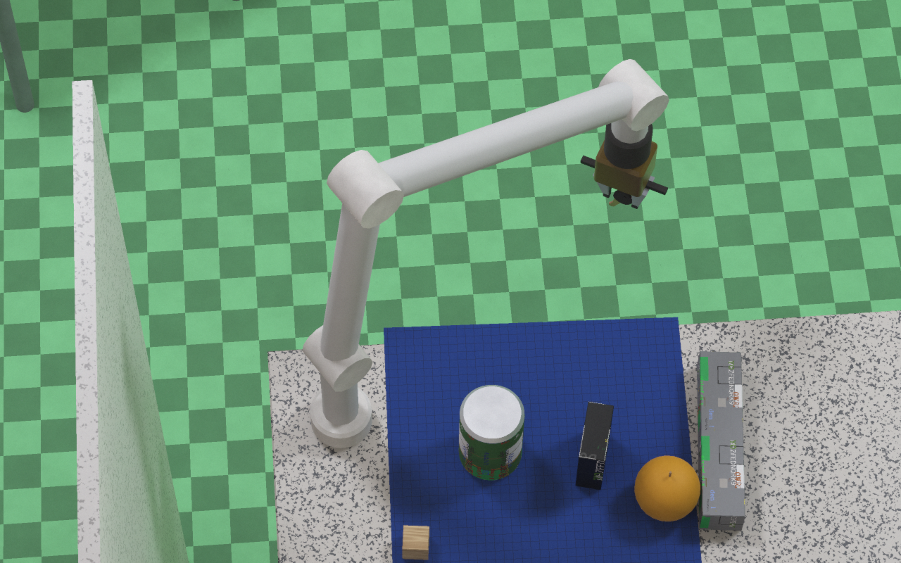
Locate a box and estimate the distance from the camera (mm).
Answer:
(594, 445), 3070 mm

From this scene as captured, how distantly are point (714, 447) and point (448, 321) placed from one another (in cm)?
91.7

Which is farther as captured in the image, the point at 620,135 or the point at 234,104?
the point at 234,104

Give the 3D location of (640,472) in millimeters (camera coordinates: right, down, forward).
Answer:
(218, 220, 3090)

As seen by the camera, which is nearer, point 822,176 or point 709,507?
point 709,507

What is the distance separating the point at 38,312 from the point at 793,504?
1332 mm

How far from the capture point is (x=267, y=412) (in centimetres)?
389.5

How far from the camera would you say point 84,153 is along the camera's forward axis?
2651mm

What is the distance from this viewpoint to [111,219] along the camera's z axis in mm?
2821

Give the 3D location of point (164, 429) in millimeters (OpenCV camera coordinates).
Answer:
(-413, 214, 3881)

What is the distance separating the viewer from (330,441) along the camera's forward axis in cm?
314.1

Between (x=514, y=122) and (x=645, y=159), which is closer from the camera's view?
(x=514, y=122)

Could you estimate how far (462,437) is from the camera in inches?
121.33

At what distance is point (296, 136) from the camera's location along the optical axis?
4.12m

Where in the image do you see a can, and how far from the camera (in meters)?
[490, 432], 3.046 meters

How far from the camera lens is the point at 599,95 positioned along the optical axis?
9.678 ft

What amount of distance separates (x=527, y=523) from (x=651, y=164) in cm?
44.0

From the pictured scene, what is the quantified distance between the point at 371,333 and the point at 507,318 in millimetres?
202

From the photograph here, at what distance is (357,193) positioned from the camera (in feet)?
8.94
